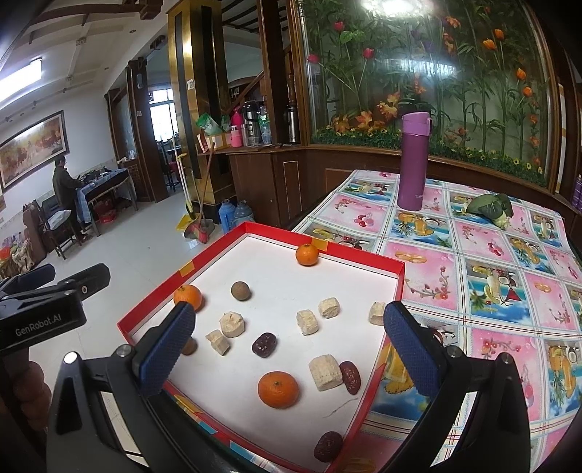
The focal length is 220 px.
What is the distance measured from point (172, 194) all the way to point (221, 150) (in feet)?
7.499

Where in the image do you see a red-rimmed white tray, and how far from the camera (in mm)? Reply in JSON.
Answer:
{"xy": [386, 263], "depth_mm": 279}

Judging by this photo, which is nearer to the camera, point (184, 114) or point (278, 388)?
point (278, 388)

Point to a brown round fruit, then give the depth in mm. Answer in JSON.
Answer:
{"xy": [241, 290], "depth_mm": 255}

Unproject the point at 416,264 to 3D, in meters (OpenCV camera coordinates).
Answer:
(0.199, 0.037, 0.306)

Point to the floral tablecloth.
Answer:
[491,262]

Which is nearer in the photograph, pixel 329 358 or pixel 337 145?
pixel 329 358

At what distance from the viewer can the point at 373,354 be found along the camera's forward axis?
0.633 feet

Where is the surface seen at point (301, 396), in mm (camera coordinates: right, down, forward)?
(12, 137, 163)

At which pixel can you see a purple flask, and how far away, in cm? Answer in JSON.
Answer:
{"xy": [414, 160], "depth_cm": 40.4}

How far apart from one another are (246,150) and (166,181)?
2.867 metres

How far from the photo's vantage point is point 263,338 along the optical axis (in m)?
0.202

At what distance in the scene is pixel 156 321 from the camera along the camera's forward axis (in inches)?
9.14

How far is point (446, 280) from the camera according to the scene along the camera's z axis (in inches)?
10.44

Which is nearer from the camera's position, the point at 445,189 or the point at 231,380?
the point at 231,380

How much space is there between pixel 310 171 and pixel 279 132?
379 mm

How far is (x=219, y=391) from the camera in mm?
166

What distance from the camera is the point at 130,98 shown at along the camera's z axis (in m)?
2.351

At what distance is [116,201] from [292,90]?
3635 mm

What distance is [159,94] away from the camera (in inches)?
151.78

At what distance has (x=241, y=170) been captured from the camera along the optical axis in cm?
166.2
